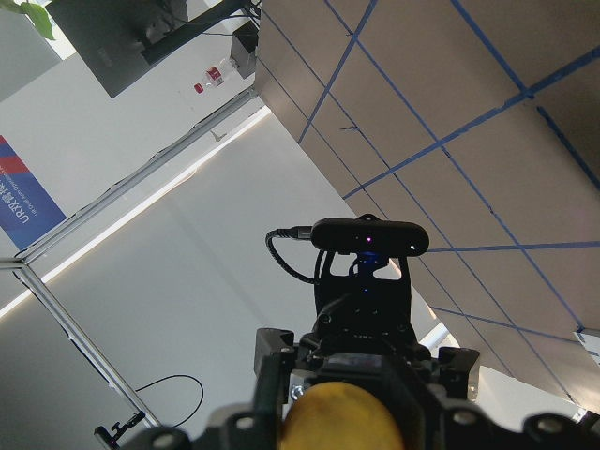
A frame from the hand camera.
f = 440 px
Estimate how far the surface at 52,166 lies from the surface at 151,222 in the physical scene.
(a) 64 centimeters
(b) 33 centimeters

a

depth of the surface at 379,58
(a) 39 centimeters
(b) 10 centimeters
(c) 20 centimeters
(d) 75 centimeters

d

Kindly provide the distance between the surface at 28,182 and the surface at 457,268.
(a) 364 centimeters
(b) 863 centimeters
(c) 236 centimeters
(d) 560 centimeters

c

For my depth test, please say which of the surface at 28,182 and the surface at 457,268 is the farther object.
(a) the surface at 457,268
(b) the surface at 28,182

b

For this image, determine the depth of the surface at 151,222.
(a) 244 centimeters
(b) 142 centimeters

a

Give me the direct distance from the surface at 235,36 to the surface at 379,58.
(a) 68 centimeters
(b) 7 centimeters
(c) 15 centimeters
(d) 32 centimeters

a

What's the depth of the surface at 52,166 in this frame?
(a) 96 centimeters
(b) 244 centimeters
(c) 153 centimeters

b

